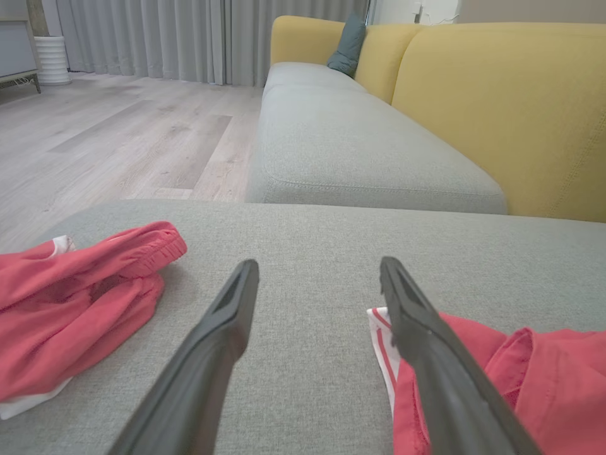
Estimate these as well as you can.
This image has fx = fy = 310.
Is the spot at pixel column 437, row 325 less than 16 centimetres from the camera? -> Yes
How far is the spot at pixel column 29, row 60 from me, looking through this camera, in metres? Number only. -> 2.277
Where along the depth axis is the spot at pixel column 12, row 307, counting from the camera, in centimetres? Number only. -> 17.8
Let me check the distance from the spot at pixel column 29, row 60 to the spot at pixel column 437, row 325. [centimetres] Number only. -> 323.9
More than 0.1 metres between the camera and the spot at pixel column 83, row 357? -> Yes
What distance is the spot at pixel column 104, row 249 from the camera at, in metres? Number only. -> 0.216
